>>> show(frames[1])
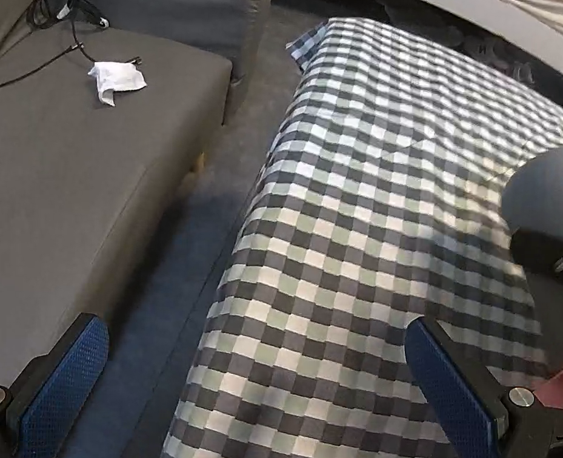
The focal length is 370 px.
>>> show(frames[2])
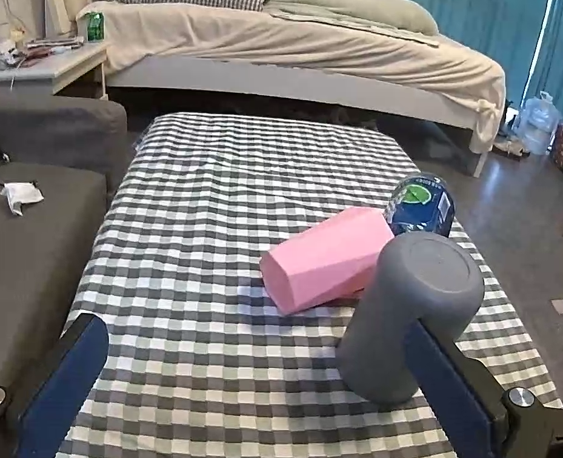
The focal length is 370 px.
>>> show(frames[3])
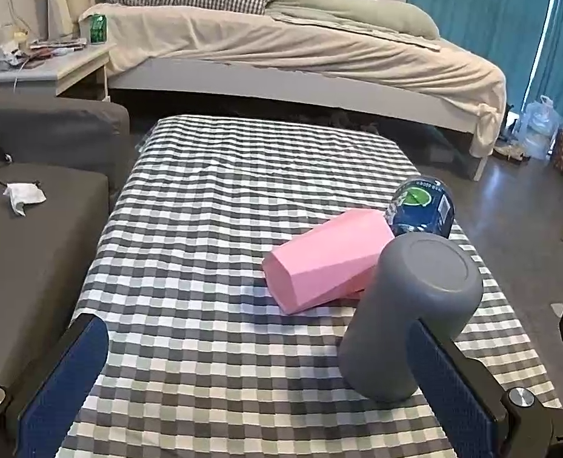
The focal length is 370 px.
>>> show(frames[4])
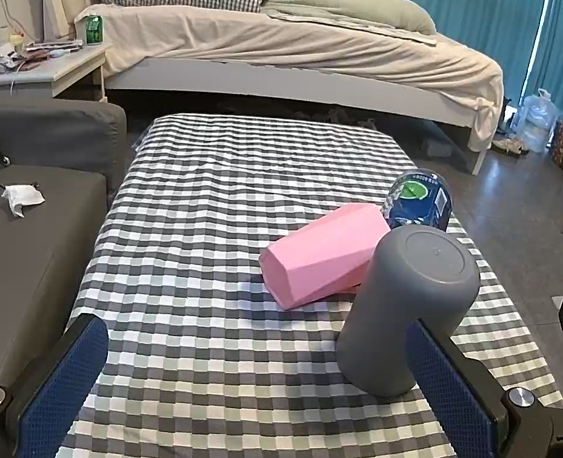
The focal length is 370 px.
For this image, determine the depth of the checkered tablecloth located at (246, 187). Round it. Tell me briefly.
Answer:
Somewhere near 42 cm.
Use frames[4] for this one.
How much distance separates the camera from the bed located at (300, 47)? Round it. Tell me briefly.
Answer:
The camera is 139 cm from the bed located at (300, 47).
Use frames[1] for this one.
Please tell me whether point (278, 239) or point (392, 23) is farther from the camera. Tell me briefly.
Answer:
Point (392, 23) is farther.
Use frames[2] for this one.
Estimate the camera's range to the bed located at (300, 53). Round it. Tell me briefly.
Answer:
Approximately 140 cm.
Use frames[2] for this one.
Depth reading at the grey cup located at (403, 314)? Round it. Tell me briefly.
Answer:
19 cm or so.
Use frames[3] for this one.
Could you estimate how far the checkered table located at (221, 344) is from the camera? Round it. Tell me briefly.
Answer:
Somewhere near 26 cm.
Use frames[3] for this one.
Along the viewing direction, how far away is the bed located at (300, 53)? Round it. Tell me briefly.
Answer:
Somewhere near 140 cm.
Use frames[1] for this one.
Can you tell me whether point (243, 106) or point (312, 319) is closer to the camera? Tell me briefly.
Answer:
Point (312, 319) sits closer.
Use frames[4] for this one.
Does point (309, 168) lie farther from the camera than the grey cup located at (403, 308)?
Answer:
yes
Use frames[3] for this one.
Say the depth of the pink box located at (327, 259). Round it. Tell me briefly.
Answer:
27 cm.
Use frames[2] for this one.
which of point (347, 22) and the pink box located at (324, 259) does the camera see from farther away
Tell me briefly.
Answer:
Point (347, 22) is more distant.
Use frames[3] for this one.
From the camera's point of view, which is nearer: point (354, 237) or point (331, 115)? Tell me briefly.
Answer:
Should be point (354, 237).
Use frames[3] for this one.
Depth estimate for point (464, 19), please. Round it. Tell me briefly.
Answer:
About 264 cm.
